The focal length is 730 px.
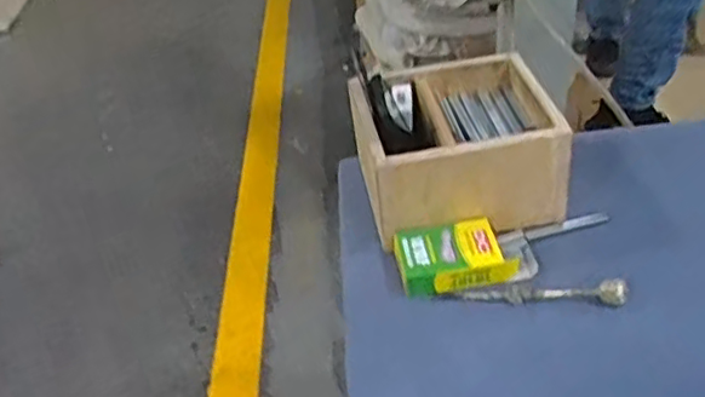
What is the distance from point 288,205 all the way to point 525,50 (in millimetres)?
922

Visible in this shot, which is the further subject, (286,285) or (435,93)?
(286,285)

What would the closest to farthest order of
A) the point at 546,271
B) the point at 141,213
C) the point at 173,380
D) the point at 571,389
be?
the point at 571,389 → the point at 546,271 → the point at 173,380 → the point at 141,213

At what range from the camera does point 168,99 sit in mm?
2557

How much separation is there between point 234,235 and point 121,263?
309 mm

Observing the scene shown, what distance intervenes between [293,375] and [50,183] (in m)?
1.114

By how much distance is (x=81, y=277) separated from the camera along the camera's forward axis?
76.45 inches

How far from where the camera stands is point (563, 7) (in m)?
1.383

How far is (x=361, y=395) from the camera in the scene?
2.373ft

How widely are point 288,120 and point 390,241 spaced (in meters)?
1.718

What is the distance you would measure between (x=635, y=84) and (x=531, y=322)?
104.2 centimetres

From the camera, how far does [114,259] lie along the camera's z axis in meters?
1.985

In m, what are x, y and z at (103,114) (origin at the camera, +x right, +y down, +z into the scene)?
(-0.865, -0.293, 2.545)

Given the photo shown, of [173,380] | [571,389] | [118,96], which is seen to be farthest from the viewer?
[118,96]

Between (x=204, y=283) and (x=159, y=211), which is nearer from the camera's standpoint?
(x=204, y=283)

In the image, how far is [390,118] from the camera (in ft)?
2.855

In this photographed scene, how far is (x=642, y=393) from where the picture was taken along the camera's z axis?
73.1cm

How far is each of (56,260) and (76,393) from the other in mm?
441

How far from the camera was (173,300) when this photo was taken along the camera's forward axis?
1877 millimetres

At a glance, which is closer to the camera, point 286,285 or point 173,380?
point 173,380

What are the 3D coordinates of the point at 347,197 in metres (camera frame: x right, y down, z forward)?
(-0.007, -0.001, 0.950)

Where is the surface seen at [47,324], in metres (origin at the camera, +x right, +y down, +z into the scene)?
(-0.767, 0.319, 1.844)

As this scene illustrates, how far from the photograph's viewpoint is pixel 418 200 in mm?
825
